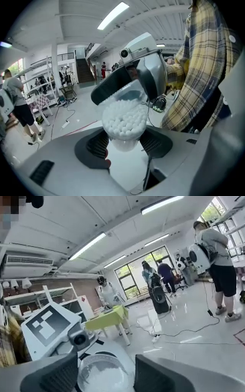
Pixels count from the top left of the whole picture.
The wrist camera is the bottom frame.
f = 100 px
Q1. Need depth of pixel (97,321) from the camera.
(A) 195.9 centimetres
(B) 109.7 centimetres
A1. A

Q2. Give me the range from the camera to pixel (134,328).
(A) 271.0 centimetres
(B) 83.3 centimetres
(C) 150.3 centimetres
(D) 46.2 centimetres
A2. A

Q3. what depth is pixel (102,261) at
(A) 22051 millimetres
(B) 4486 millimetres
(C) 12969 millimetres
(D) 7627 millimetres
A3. B

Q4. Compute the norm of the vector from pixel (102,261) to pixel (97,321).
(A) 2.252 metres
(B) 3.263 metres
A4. B

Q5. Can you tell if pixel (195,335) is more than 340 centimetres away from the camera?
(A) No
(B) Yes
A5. A

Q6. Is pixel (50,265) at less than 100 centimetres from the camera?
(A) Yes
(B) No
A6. B

